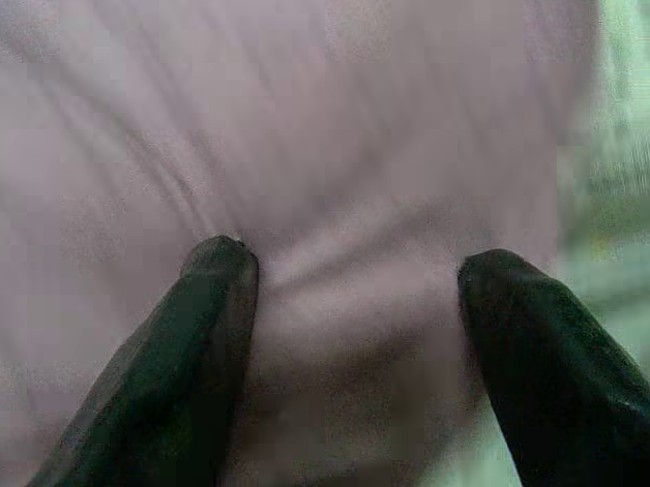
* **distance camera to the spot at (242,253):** 9.0 cm
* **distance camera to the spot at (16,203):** 8.4 cm
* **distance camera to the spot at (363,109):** 9.4 cm
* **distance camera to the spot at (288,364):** 9.4 cm
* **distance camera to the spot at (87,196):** 8.9 cm
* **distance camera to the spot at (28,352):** 8.5 cm
